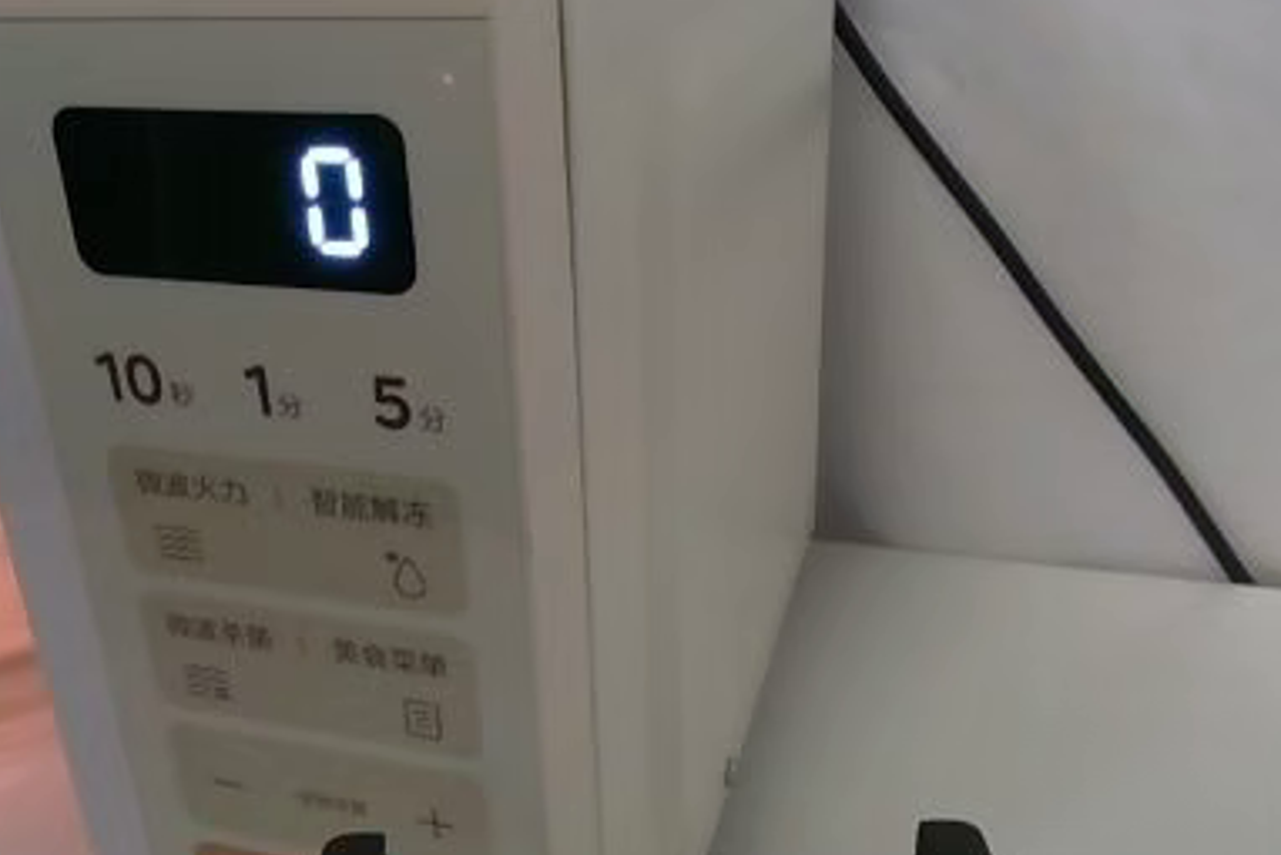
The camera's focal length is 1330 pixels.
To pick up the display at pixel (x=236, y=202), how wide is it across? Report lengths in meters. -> The real width of the display at pixel (x=236, y=202) is roughly 0.023 meters.
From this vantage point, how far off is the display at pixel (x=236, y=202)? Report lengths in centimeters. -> In camera coordinates, the display at pixel (x=236, y=202) has a depth of 17.3 centimeters.
